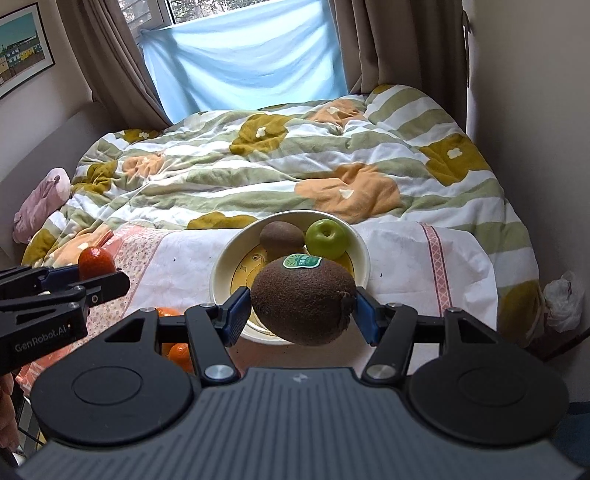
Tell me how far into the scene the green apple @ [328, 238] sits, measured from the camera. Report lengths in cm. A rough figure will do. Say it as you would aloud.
Thirty-three centimetres.
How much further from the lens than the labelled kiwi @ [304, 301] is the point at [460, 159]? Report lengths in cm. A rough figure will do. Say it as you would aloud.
Fifty-eight centimetres.
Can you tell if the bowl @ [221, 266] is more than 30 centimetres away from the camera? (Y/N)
Y.
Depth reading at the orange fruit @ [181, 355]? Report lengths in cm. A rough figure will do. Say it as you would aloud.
Twenty-six centimetres.
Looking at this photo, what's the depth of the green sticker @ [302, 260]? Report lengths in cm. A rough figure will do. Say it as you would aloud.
Thirteen centimetres.
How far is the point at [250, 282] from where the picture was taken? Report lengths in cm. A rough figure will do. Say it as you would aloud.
Thirty-six centimetres.
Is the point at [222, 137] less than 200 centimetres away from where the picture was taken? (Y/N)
Y.
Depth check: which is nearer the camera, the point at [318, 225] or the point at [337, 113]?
The point at [318, 225].
